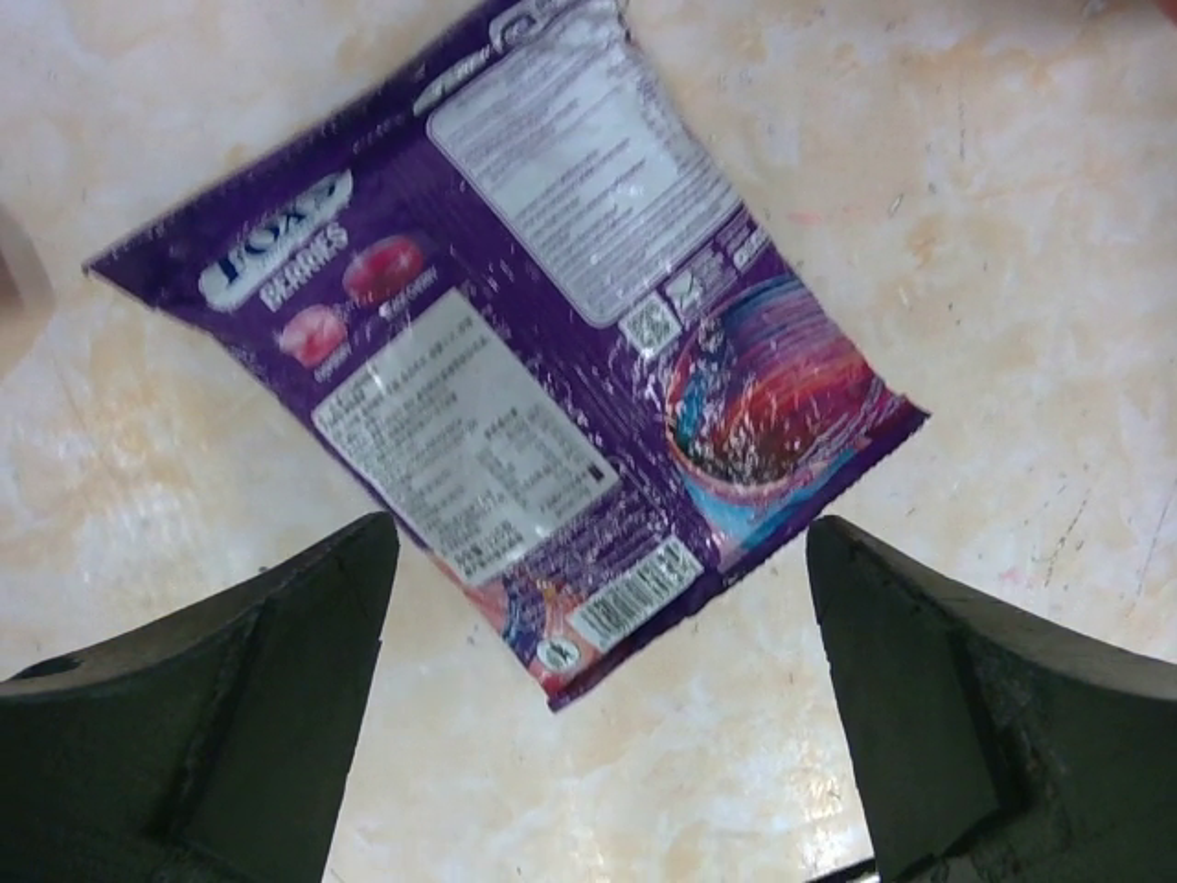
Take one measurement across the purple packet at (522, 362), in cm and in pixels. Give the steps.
Actual span ≈ 14.9 cm
Opposite edges: (336, 114), (703, 603)
Span in the image = sqrt((703 - 336)^2 + (603 - 114)^2) = 611 px
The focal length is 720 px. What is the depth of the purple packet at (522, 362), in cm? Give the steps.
Depth = focal length * actual span / span in the image = 720 * 14.9 / 611 = 17.6 cm
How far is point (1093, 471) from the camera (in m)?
0.244
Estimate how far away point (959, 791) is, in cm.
8.6
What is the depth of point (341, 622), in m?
0.120
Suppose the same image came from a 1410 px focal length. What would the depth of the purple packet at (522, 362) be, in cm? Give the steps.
Depth = focal length * actual span / span in the image = 1410 * 14.9 / 611 = 34.4 cm
